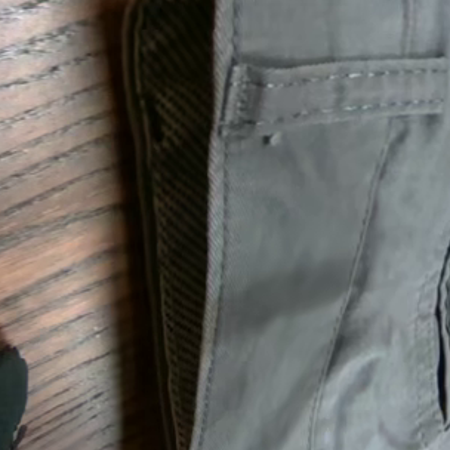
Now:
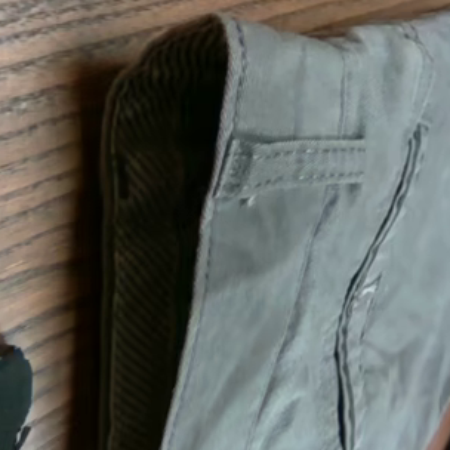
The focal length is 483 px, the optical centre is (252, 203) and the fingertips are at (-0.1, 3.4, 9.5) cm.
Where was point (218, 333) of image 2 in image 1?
[251, 288]
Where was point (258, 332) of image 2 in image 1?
[309, 287]
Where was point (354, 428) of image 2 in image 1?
out of view
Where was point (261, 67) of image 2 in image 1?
out of view
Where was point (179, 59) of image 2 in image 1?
out of view
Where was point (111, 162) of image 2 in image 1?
[139, 101]
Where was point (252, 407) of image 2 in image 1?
[317, 365]
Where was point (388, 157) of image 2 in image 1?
out of view
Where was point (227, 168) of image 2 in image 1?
[231, 100]
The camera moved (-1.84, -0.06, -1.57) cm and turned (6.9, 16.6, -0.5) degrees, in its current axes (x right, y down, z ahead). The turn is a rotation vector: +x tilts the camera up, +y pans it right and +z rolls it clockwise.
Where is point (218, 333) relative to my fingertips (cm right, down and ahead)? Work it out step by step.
Match in image 1: (251, 288)
Lens distortion: small
Corrected for the turn = (251, 288) rotated by (-6.9, -16.6, 0.5) degrees = (103, 355)
Shift in x = 103 − 218 = -115 px
Pixels from centre = 103 − 252 = -149 px
Depth = (focal length × move right − pixels from centre × move ahead) ÷ shift = (483 × (-1.84) − (-149) × (-1.57)) ÷ (-115) = (-888.72 − 233.93) ÷ (-115) = -1122.65 ÷ (-115) = 9.8 cm
Right of the camera = (x − centre x) × depth ÷ focal length = (218 − 252) × 9.8 ÷ 483 = -0.7 cm
Down from the camera = (y − centre y) × depth ÷ focal length = (333 − 203) × 9.8 ÷ 483 = 2.6 cm
From the fingertips = (right, down, depth) − fingertips = (-0.7, 2.6, 9.8) − (-0.1, 3.4, 9.5) = (-0.6, -0.8, 0.3) cm
Between the fingers? maybe
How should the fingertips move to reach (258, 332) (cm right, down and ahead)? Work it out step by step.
Match in image 1: (309, 287)
Lens distortion: small
Corrected for the turn = (309, 287) rotated by (-6.9, -16.6, 0.5) degrees = (166, 350)
Shift in x = 166 − 258 = -92 px
Pixels from centre = 166 − 252 = -86 px
Depth = (focal length × move right − pixels from centre × move ahead) ÷ shift = (483 × (-1.84) − (-86) × (-1.57)) ÷ (-92) = (-888.72 − 135.02) ÷ (-92) = -1023.74 ÷ (-92) = 11.1 cm
Right of the camera = (x − centre x) × depth ÷ focal length = (258 − 252) × 11.1 ÷ 483 = 0.1 cm
Down from the camera = (y − centre y) × depth ÷ focal length = (332 − 203) × 11.1 ÷ 483 = 3.0 cm
From the fingertips = (right, down, depth) − fingertips = (0.1, 3.0, 11.1) − (-0.1, 3.4, 9.5) = (0.2, -0.4, 1.6) cm
Between the fingers? no
